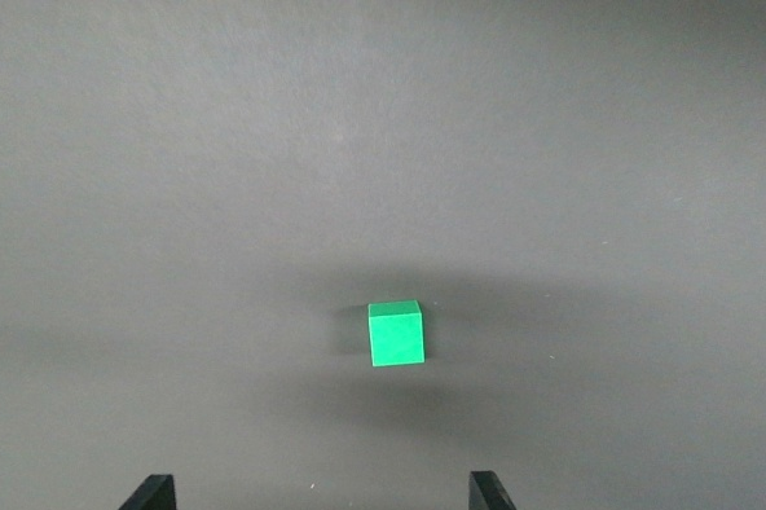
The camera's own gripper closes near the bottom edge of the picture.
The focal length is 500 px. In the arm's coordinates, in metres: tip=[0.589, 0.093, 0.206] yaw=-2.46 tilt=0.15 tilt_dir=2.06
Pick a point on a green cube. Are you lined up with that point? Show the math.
Green cube: at (396, 332)
Spot straight below the gripper: (350, 331)
Gap right in the picture ~ 0.033 m
Gap up in the picture ~ 0.008 m
Picture right, in the arm's axes = (cos(yaw), sin(yaw)) = (cos(-2.46), sin(-2.46)) = (-0.777, -0.630)
Picture up, in the arm's axes = (-sin(yaw), cos(yaw)) = (0.630, -0.777)
Move = gap right * picture right + gap up * picture up = 0.033 * (-0.777, -0.630) + 0.008 * (0.630, -0.777) = (-0.021, -0.027) m
Goal = tip + move = (0.589, 0.093) + (-0.021, -0.027) = (0.568, 0.066) m
Length of the move = sqrt((-0.021)**2 + (-0.027)**2) = 0.034 m
Lined up (within 0.02 m)? 0.034 >= 0.02, so no
